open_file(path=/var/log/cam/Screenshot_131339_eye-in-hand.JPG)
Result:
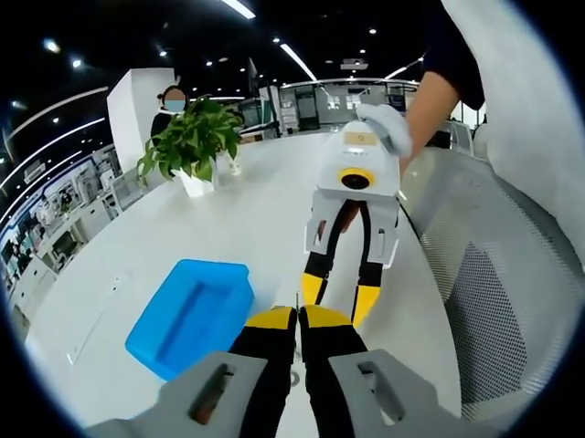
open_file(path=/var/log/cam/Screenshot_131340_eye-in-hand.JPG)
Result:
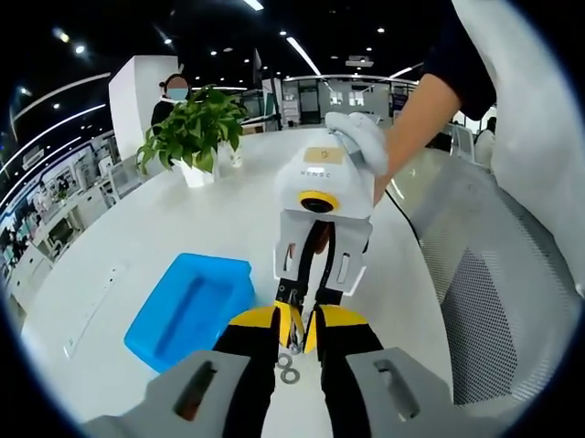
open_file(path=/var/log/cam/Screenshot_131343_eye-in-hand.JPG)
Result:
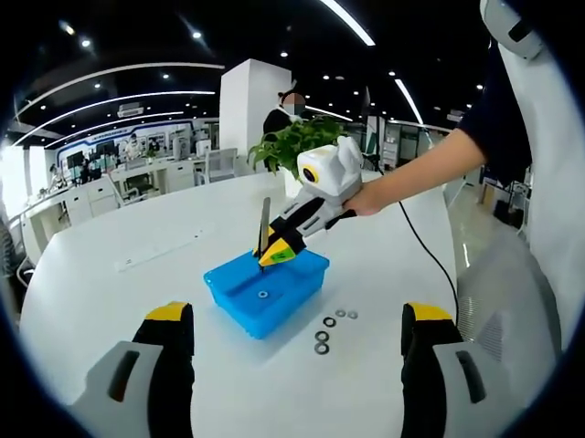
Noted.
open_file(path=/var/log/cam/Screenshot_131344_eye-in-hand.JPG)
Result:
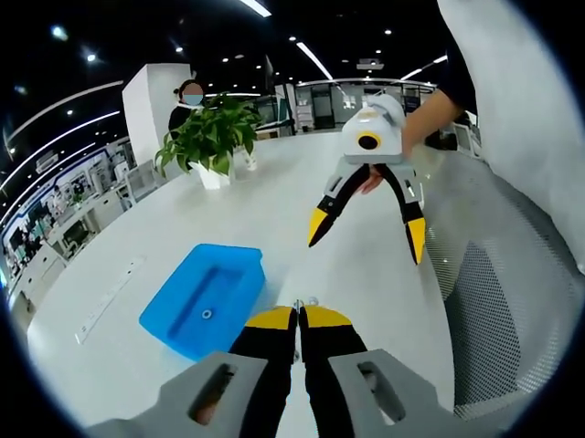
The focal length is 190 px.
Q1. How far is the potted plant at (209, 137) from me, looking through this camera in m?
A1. 0.483 m.

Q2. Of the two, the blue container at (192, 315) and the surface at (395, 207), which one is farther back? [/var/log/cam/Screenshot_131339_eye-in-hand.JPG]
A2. The blue container at (192, 315).

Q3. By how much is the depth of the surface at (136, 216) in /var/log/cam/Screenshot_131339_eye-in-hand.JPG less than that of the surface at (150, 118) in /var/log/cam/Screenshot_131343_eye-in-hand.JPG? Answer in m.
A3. 3.298 m.

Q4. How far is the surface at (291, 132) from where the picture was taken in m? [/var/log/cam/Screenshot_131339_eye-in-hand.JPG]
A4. 5.568 m.

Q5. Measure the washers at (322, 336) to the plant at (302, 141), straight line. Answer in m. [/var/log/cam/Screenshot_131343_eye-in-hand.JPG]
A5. 0.598 m.

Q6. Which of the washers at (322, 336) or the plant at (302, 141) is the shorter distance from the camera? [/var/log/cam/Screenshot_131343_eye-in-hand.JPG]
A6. The washers.

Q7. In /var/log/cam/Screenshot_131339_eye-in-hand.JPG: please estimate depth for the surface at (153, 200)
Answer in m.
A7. 0.739 m.

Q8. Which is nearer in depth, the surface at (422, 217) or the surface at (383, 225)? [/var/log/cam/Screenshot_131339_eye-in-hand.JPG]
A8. The surface at (383, 225).

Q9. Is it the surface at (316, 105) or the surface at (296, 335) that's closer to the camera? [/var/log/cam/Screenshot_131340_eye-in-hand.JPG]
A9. The surface at (296, 335).

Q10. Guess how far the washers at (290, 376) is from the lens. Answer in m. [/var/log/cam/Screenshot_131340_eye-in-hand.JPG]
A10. 0.148 m.

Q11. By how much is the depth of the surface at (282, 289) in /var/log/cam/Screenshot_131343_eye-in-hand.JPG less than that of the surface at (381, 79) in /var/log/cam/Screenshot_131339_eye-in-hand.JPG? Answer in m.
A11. 3.955 m.

